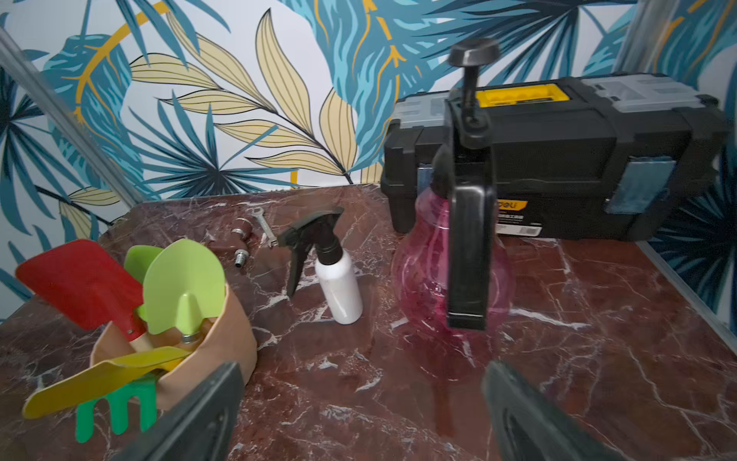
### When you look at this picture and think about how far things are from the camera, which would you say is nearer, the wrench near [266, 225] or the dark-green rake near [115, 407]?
The dark-green rake.

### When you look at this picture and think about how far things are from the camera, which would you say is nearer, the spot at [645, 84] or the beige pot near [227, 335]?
The beige pot near [227, 335].

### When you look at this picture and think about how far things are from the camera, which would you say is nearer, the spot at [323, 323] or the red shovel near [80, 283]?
The red shovel near [80, 283].

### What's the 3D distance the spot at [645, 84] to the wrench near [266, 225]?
67.0 centimeters.

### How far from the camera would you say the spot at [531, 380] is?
29.3 centimeters.

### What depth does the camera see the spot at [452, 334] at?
34.3 centimeters.

